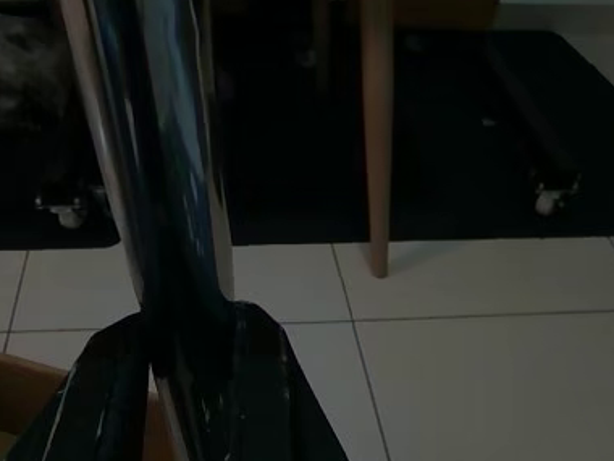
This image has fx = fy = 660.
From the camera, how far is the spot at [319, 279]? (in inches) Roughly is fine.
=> Around 42 in.
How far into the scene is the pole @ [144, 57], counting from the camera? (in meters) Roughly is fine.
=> Around 0.08 m.
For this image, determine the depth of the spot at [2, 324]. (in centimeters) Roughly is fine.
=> Around 93 cm.
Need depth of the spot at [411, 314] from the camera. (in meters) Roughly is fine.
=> Around 1.03 m.
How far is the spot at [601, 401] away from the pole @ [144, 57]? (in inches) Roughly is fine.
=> Around 40 in.
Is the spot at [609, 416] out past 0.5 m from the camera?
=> Yes.
